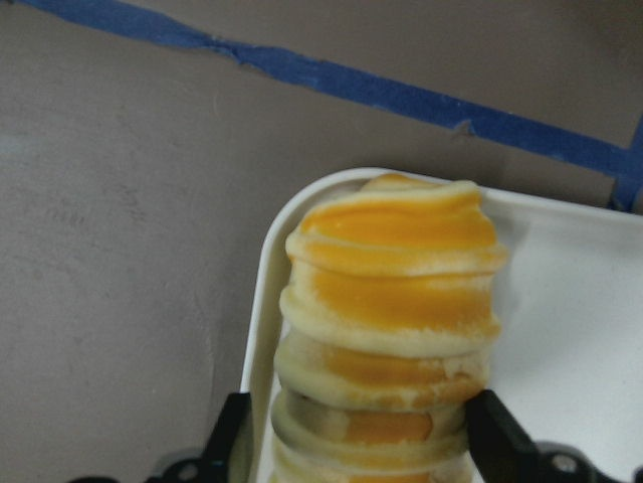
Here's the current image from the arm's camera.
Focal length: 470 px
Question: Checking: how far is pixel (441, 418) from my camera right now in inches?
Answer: 5.2

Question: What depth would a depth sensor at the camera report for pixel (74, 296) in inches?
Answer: 6.5

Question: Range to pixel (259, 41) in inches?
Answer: 5.8

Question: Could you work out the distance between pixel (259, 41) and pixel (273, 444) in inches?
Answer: 5.0

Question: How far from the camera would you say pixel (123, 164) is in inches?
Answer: 6.1

